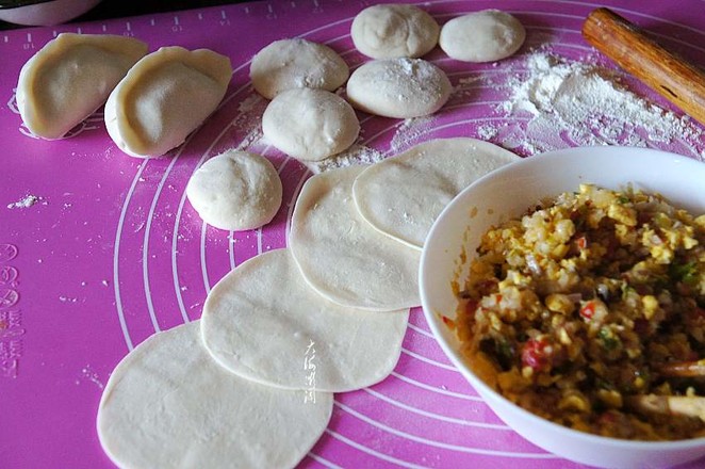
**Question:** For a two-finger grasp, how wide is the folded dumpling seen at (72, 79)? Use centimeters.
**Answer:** Probably around 5.3 cm.

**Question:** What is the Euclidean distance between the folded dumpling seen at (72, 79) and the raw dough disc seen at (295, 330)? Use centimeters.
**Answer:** Roughly 23.1 cm.

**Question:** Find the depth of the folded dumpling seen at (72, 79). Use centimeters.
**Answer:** Roughly 70.3 cm.

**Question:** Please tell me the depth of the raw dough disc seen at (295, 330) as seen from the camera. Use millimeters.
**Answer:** The camera is 610 mm from the raw dough disc seen at (295, 330).

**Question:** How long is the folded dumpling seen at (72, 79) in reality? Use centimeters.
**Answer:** My estimate is 8.6 cm.

